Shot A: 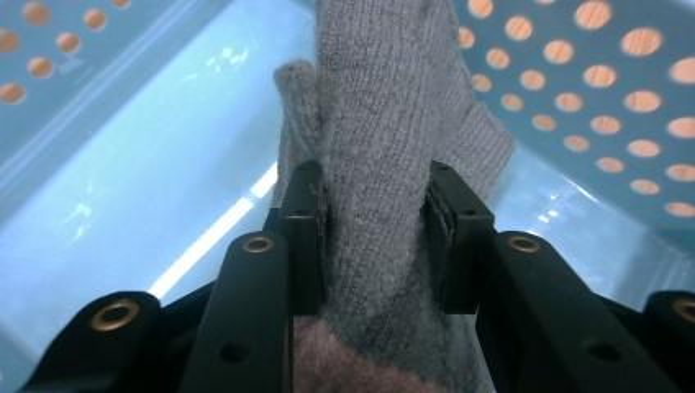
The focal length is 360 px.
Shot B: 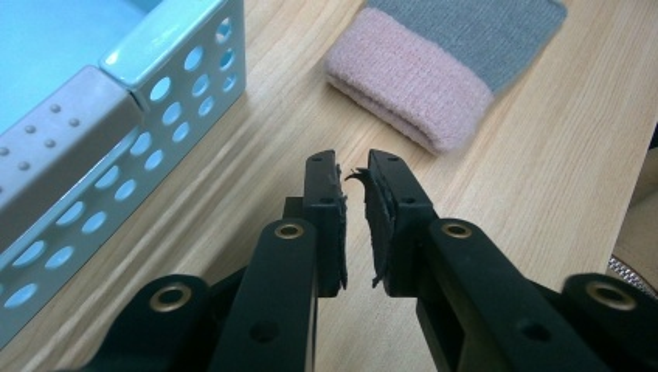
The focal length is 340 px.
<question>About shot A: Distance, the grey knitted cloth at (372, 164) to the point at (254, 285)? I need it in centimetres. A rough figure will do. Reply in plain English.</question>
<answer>The segment joining the grey knitted cloth at (372, 164) and the point at (254, 285) has a length of 5 cm.</answer>
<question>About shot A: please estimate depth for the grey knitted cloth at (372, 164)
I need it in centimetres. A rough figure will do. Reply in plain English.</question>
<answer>The depth of the grey knitted cloth at (372, 164) is 9 cm.</answer>
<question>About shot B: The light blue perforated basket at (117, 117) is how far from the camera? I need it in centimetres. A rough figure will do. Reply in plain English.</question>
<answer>The z-distance from the camera to the light blue perforated basket at (117, 117) is 7 cm.</answer>
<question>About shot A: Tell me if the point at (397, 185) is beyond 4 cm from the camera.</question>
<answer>yes</answer>
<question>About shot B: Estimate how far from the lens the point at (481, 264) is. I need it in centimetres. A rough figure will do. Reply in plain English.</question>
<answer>The range from the camera to the point at (481, 264) is 6 cm.</answer>
